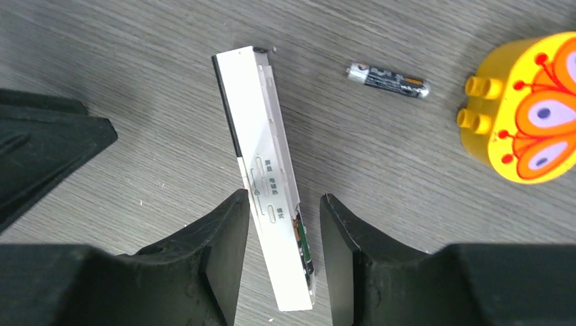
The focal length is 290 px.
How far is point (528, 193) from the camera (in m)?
0.166
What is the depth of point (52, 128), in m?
0.137
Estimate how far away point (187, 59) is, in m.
0.168
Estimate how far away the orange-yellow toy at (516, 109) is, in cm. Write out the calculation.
Real span ≈ 6.3 cm
Endpoints: (516, 41), (516, 181)
Span in pixels = 181 − 41 = 140 px
Distance from the camera = focal length × real span / span in pixels = 290 × 6.3 / 140 = 13.1 cm
